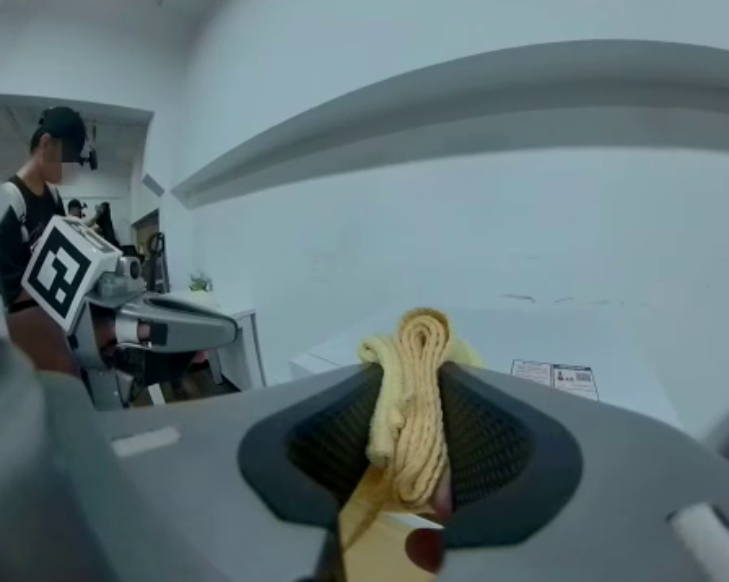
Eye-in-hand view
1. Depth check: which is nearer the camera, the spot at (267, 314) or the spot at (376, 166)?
the spot at (376, 166)
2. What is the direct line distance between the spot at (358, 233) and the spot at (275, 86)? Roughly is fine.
59 centimetres
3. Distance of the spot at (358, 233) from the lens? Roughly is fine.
76 centimetres
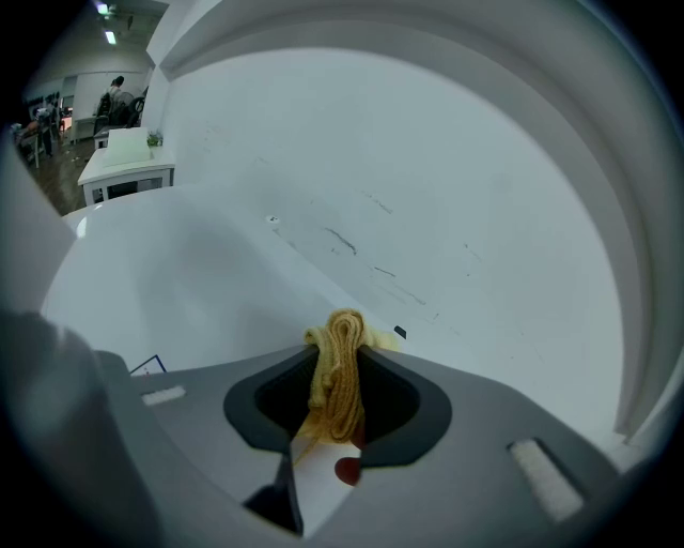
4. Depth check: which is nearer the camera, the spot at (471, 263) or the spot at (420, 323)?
the spot at (471, 263)
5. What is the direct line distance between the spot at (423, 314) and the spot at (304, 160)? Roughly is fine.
39 centimetres
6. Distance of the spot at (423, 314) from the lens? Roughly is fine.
29 centimetres
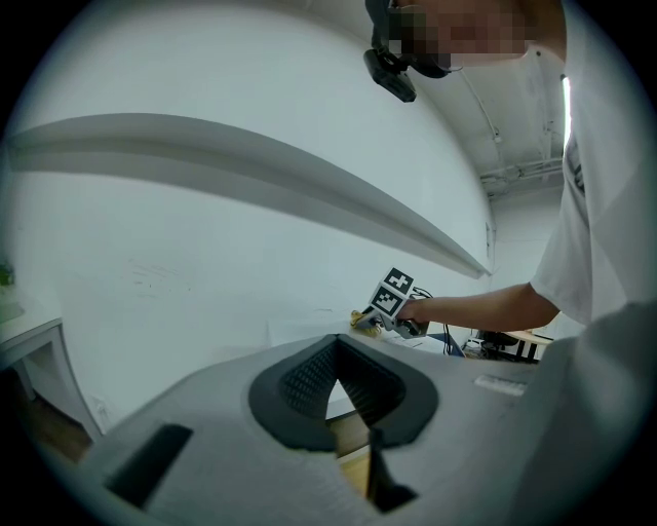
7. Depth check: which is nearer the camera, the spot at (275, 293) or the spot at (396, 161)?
the spot at (275, 293)
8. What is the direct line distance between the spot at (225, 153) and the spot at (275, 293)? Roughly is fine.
54 centimetres
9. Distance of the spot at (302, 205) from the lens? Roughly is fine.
58 centimetres
